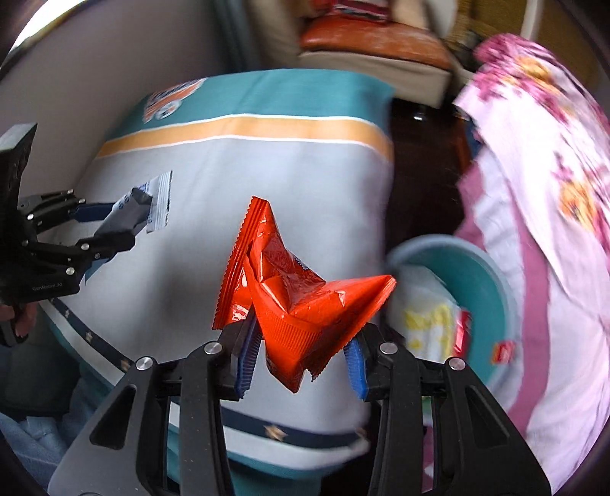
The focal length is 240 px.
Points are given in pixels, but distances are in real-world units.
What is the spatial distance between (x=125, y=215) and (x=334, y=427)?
243 mm

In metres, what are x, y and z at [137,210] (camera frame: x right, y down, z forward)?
(-0.121, -0.026, 0.142)

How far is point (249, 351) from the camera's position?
8.4 cm

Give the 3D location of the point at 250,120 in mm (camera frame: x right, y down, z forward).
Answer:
(-75, -186, 306)

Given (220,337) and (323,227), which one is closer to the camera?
(220,337)

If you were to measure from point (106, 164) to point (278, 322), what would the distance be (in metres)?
0.51

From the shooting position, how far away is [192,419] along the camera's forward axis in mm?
44

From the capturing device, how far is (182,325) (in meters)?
0.20

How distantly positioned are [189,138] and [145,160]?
0.298 feet

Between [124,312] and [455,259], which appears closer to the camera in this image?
[124,312]

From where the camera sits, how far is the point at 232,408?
169mm

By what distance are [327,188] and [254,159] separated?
10.2 cm

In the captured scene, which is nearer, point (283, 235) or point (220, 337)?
point (220, 337)

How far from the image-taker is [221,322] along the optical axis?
0.13 meters

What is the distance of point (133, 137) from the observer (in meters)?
0.35

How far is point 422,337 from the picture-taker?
10.45 inches

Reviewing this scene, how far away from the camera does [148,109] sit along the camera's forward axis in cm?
38.9
